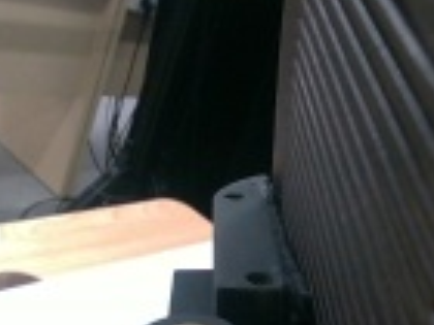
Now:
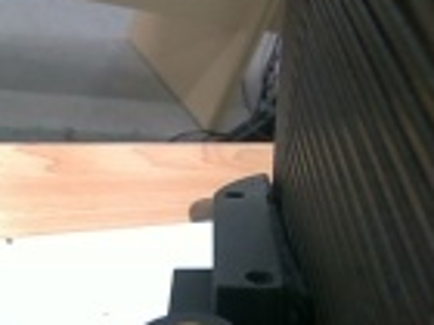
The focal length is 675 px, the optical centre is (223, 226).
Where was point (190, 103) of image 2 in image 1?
[41, 172]
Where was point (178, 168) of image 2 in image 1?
out of view
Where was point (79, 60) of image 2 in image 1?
out of view
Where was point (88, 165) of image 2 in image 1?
out of view
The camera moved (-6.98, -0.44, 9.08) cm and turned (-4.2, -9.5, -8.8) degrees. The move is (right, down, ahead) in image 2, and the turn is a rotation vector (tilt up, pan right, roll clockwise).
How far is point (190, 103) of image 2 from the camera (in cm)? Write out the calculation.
Match in image 1: (41, 172)
Lens distortion: small
Without the rotation = (41, 172) rotated by (4.2, 9.5, 8.8) degrees = (169, 106)
Parallax in x = 169 - 190 = -21 px
Pixels from centre = 169 - 223 = -54 px
Depth = (focal length · move right - pixels from centre · move ahead) / parallax = (675 · (-6.98) - (-54) · 9.08) / (-21) = (-4711.5 - (-490.32)) / (-21) = -4221.18 / (-21) = 201.0 cm
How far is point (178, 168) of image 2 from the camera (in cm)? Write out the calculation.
Match in image 1: out of view, so can't triangulate
Depth by eye ≈ 44.7 cm
